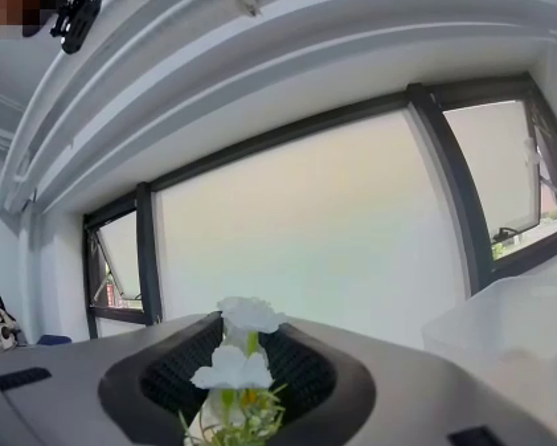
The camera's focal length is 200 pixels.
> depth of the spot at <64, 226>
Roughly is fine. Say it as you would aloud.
One hundred seven centimetres.
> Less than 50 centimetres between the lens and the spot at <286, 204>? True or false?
False.
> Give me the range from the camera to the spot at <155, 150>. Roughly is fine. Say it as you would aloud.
Eighty centimetres.
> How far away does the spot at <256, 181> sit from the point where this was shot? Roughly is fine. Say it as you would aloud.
Ninety-five centimetres.
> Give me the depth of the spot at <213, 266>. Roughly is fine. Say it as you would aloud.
Ninety-eight centimetres.
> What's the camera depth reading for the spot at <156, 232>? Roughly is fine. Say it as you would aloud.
One hundred eight centimetres.
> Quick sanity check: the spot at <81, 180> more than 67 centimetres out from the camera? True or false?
True.
